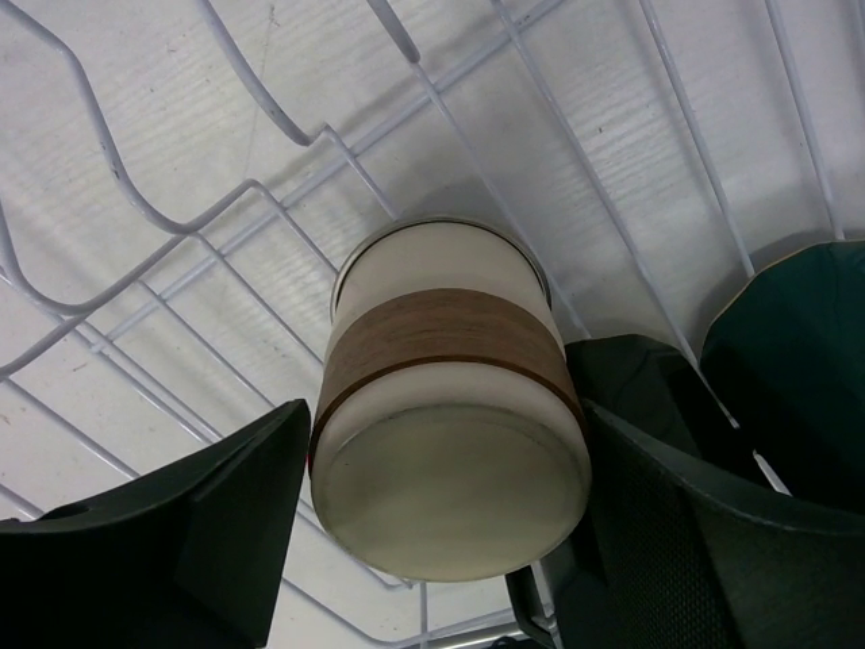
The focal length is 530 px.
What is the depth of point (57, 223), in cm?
20.5
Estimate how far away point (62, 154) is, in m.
0.190
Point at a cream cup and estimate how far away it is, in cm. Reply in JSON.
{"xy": [445, 367], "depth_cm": 10.9}
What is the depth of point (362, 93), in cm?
17.4
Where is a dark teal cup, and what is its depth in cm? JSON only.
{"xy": [798, 352], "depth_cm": 16.0}
